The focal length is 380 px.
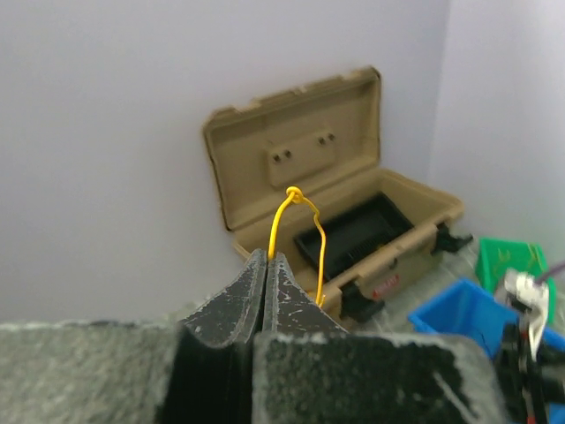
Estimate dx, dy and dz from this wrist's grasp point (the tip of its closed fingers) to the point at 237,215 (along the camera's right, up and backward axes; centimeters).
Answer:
(-8.7, 1.2, -63.7)

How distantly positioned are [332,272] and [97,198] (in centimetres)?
48.5

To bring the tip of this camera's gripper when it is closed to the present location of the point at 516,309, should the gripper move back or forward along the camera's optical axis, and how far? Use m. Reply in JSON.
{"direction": "forward", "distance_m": 0.231}

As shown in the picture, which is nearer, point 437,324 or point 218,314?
point 218,314

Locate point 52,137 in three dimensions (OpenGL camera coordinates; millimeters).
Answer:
(-360, 117, -597)

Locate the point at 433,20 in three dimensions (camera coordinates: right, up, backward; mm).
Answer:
(345, 437, -864)

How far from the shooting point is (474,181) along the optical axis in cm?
97.1

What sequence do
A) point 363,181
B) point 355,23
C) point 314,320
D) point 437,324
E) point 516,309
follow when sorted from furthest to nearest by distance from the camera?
point 363,181
point 355,23
point 437,324
point 516,309
point 314,320

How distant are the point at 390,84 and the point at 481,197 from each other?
37.7 centimetres

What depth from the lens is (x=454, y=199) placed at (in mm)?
810

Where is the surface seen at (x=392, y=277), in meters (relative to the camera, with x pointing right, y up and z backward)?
(0.220, -0.132, -0.759)

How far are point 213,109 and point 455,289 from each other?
1.790 feet

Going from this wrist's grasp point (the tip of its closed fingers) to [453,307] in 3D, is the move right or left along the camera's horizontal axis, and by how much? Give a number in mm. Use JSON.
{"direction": "right", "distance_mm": 321}

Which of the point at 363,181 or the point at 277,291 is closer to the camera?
the point at 277,291

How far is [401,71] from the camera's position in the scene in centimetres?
88.3

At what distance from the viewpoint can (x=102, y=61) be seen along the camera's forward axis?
584 mm

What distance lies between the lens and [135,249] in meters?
0.751

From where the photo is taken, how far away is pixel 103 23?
1.845ft

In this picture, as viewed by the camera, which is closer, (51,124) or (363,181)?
(51,124)

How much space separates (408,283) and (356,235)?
16.2 centimetres

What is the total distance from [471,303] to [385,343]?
756 millimetres

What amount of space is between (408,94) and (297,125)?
0.322 m

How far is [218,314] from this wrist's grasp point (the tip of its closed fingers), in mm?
66

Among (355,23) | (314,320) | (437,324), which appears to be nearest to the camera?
(314,320)

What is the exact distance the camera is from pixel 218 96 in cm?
69.7

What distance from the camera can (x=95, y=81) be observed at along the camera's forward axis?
59.1cm

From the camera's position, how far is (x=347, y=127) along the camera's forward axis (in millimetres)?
887
